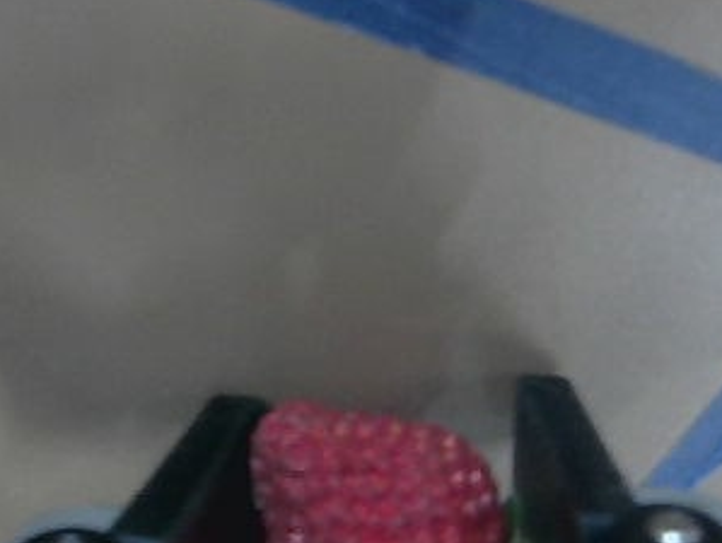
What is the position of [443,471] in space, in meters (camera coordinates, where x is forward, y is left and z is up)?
(0.140, -0.010, -0.024)

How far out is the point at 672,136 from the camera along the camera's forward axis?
0.132 meters

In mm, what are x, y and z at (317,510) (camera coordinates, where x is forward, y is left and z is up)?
(136, 5, -28)

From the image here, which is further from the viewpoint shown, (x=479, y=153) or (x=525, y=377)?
(x=525, y=377)

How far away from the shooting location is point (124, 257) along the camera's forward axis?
0.129m

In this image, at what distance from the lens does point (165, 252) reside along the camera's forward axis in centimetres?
13.0

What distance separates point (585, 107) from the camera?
0.127 meters

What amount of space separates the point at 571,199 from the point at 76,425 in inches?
2.68

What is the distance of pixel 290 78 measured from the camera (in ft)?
0.389

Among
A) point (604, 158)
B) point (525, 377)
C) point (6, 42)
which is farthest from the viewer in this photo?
point (525, 377)

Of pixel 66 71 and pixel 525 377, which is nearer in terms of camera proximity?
pixel 66 71

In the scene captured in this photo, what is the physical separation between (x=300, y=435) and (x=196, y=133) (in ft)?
0.135

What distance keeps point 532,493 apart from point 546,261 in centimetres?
2.8

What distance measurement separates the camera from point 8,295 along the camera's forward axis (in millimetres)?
130

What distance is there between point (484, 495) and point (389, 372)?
0.019m

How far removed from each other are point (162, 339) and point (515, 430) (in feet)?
0.153

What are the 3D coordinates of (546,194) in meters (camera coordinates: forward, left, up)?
(0.134, -0.022, 0.009)

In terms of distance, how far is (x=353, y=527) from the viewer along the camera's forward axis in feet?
0.442

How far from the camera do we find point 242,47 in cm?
11.5

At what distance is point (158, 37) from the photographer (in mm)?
113

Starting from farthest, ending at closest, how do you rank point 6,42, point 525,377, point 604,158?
point 525,377 → point 604,158 → point 6,42

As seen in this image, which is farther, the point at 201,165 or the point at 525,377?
the point at 525,377
